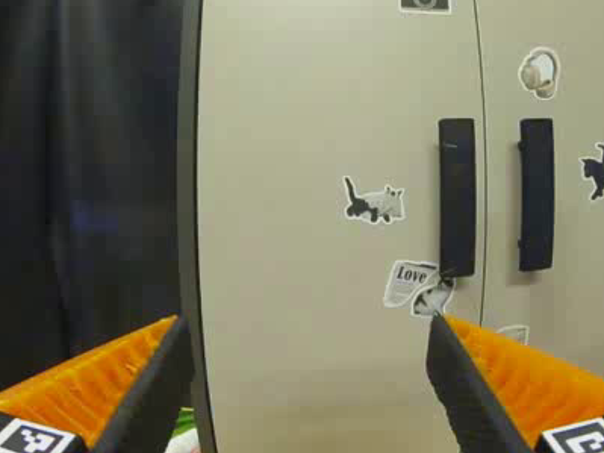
Which object lies further away from the lens, the point at (165, 41) or the point at (348, 287)?
the point at (165, 41)
Which object lies further away from the lens, the point at (133, 126) or the point at (270, 249)?
the point at (133, 126)
What's the depth to the point at (554, 128)? Round it.
38 cm
How far apart are the point at (165, 41) and the point at (267, 273) in real space, point to point? Round it.
59 cm
depth from camera for the point at (459, 228)
Round it.
37 cm
Estimate depth: the point at (267, 273). Round it.
41 cm
